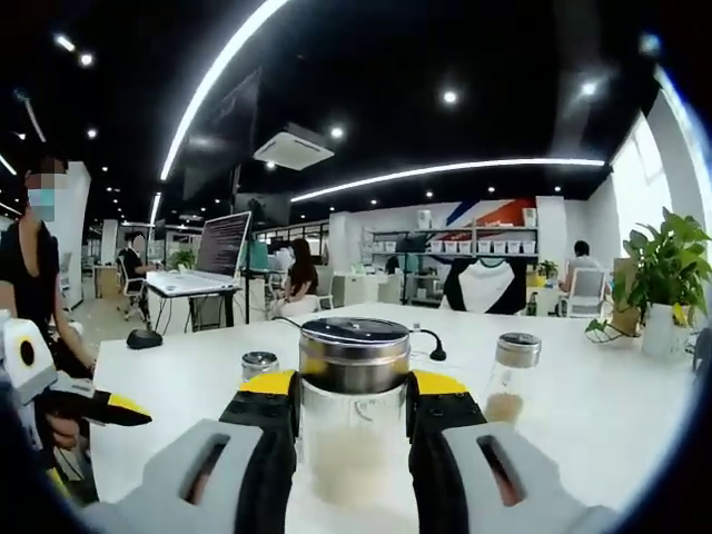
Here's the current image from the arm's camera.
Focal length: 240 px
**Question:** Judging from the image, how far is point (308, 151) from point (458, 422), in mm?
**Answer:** Somewhere around 3398 millimetres.

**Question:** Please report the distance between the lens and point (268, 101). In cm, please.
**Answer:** Around 220.4 centimetres.

